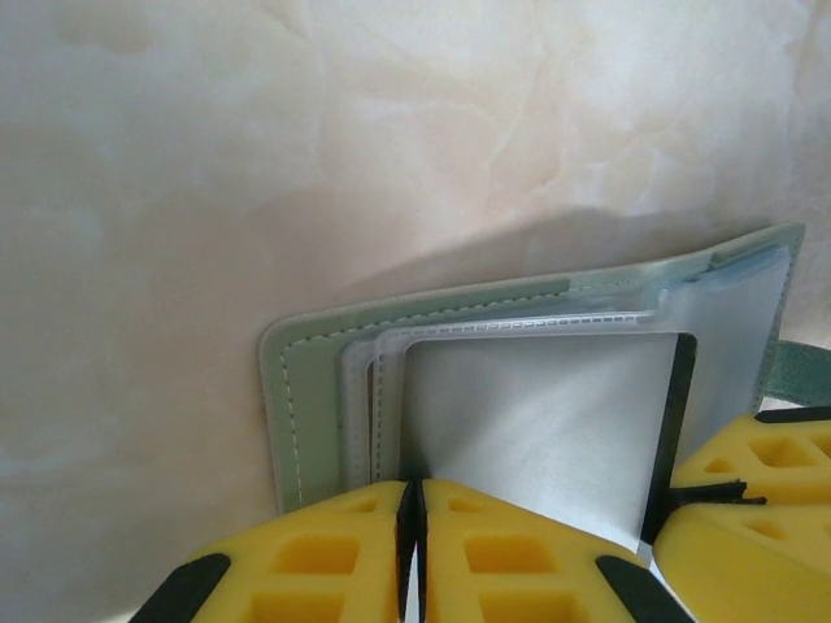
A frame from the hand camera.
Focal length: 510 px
- I need the distance between the fingertips and the silvery-white credit card at [533, 414]. (in mm) Tell me briefly.
- Around 30 mm, I'd say.
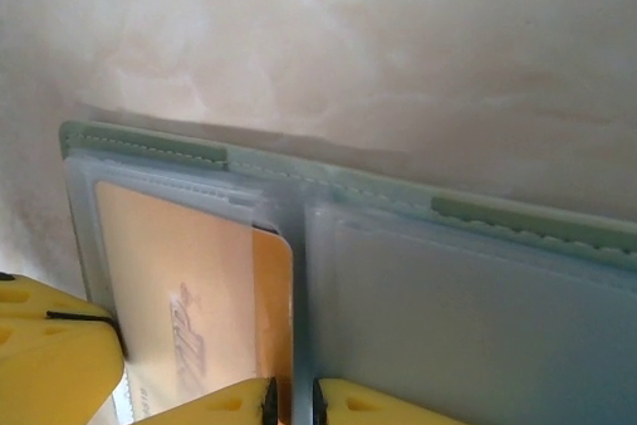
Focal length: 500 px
- I need the distance between the fingertips and the card holder at [494, 323]. (in mm) Tell me briefly.
- Around 41 mm, I'd say.
